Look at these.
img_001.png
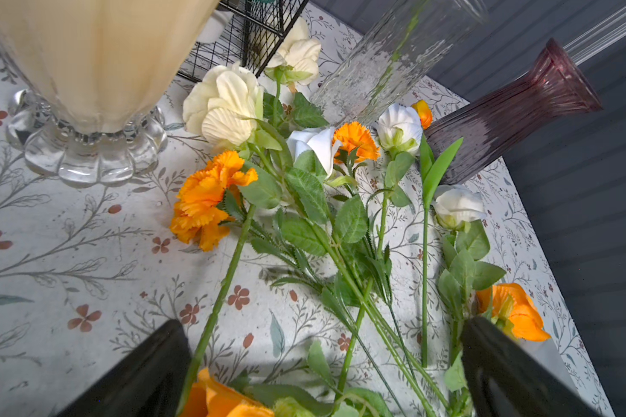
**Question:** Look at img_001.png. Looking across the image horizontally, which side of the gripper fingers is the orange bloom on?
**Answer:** left

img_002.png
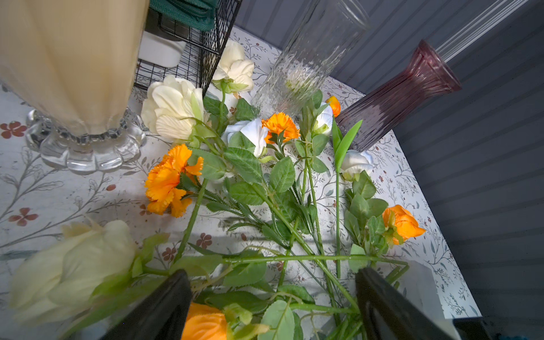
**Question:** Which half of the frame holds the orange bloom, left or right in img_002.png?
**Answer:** left

